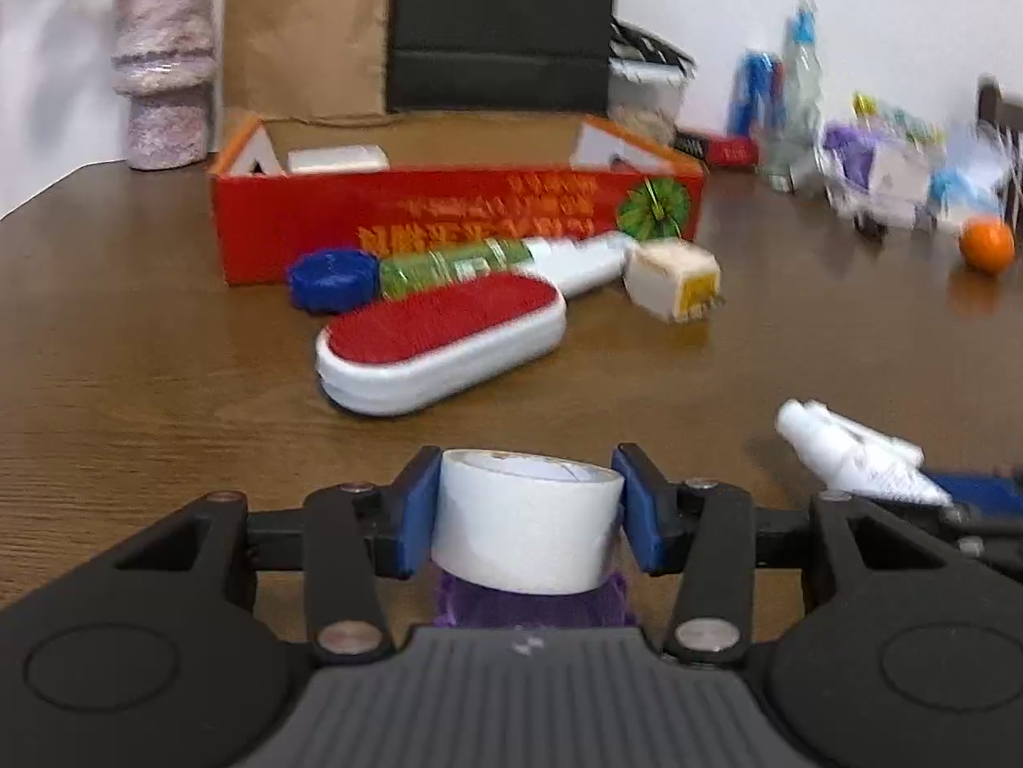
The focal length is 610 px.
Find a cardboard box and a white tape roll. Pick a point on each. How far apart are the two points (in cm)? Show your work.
Cardboard box: pixel (463, 178), depth ≈ 36.6 cm
White tape roll: pixel (518, 521), depth ≈ 11.4 cm
Gap in the image plane ≈ 12.7 cm
Depth gap = 36.6 − 11.4 = 25.2 cm
Total distance = √(gap in the image plane² + depth gap²) = √(12.7² + 25.2²) = 28.2 cm
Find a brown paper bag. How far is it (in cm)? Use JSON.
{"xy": [304, 8], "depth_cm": 62.6}
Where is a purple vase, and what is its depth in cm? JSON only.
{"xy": [164, 60], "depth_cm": 55.6}
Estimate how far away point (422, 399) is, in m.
0.253
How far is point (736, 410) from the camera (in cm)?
27.8
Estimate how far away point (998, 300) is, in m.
0.454
